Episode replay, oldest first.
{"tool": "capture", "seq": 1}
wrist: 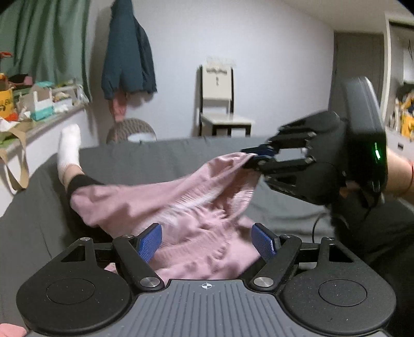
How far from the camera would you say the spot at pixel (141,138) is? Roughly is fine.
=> 1.5 meters
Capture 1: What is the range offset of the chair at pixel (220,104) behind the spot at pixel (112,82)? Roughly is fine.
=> 0.9 meters
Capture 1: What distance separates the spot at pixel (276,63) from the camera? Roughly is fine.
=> 1.9 meters
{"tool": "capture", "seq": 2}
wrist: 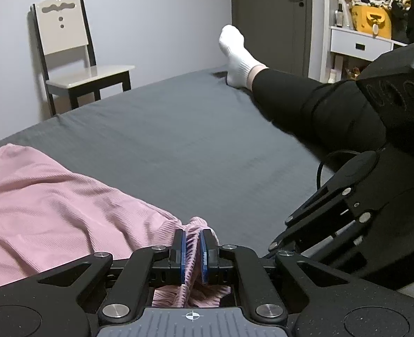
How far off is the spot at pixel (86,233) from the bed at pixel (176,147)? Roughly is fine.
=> 0.2 meters
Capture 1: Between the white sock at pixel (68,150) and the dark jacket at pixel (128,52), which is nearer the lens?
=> the white sock
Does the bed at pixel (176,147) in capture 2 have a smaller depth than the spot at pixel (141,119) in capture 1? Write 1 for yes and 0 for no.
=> 1
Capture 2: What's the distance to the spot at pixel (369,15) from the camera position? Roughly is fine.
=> 1.5 meters
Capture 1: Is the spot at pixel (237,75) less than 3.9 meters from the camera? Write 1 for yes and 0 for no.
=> 1
